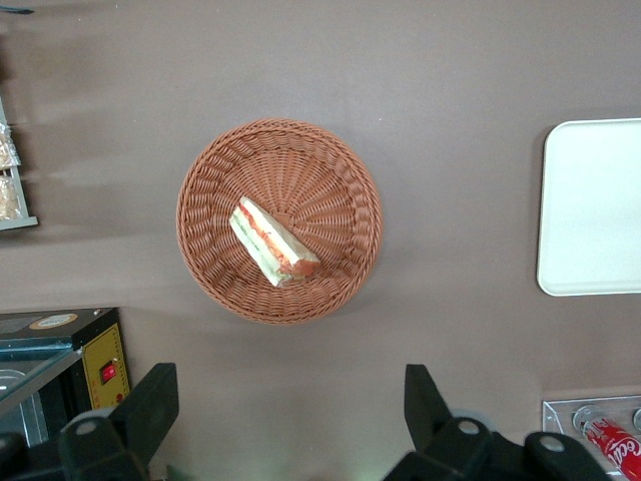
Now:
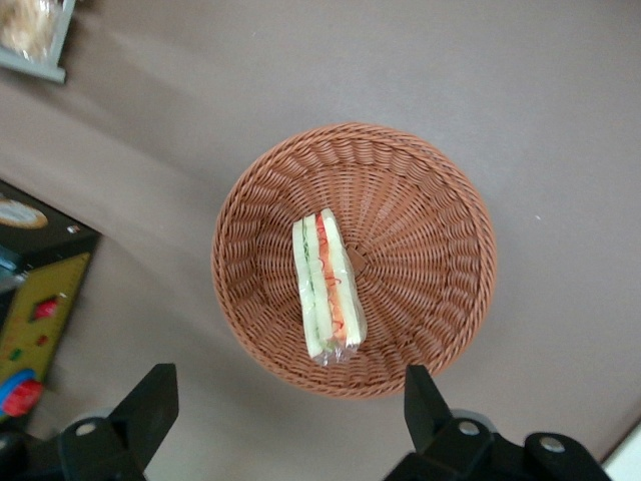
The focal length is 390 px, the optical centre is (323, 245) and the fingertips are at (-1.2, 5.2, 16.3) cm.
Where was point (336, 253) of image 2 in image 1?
[259, 218]
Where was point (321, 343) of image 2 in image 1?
[275, 274]
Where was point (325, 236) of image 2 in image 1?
[249, 214]
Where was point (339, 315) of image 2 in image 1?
[278, 251]
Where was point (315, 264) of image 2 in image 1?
[251, 232]
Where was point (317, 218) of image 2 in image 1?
[240, 206]
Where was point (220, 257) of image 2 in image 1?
[196, 268]
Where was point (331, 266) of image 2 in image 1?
[260, 227]
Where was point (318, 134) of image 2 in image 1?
[205, 154]
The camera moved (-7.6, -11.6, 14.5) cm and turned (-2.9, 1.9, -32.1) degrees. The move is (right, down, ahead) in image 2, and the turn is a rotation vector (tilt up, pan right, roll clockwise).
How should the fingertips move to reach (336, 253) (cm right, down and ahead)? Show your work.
Same point in image 1: (259, 218)
Lens distortion: small
Corrected for the turn = (259, 218) rotated by (2.9, -1.9, 32.1) degrees = (276, 165)
Shift in y = 165 - 253 = -88 px
Pixels from centre = 165 - 245 = -80 px
Depth = (focal length * move down - pixels from centre * move ahead) / shift = (390 * (-11.6) - (-80) * 14.5) / (-88) = (-4524 - (-1160)) / (-88) = -3364 / (-88) = 38.2 cm
Right of the camera = (x - centre x) * depth / focal length = (336 - 323) * 38.2 / 390 = 1.3 cm
Down from the camera = (y - centre y) * depth / focal length = (253 - 245) * 38.2 / 390 = 0.8 cm
Offset = (right, down, depth) - fingertips = (1.3, 0.8, 38.2) - (-1.2, 5.2, 16.3) = (2.5, -4.4, 21.9) cm
Between the fingers? no
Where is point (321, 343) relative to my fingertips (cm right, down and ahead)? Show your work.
Same point in image 1: (275, 274)
Lens distortion: small
Corrected for the turn = (275, 274) rotated by (2.9, -1.9, 32.1) degrees = (260, 222)
Shift in y = 222 - 343 = -121 px
Pixels from centre = 222 - 245 = -23 px
Depth = (focal length * move down - pixels from centre * move ahead) / shift = (390 * (-11.6) - (-23) * 14.5) / (-121) = (-4524 - (-333.5)) / (-121) = -4190.5 / (-121) = 34.6 cm
Right of the camera = (x - centre x) * depth / focal length = (321 - 323) * 34.6 / 390 = -0.2 cm
Down from the camera = (y - centre y) * depth / focal length = (343 - 245) * 34.6 / 390 = 8.7 cm
Offset = (right, down, depth) - fingertips = (-0.2, 8.7, 34.6) - (-1.2, 5.2, 16.3) = (1.0, 3.5, 18.3) cm
Between the fingers? no
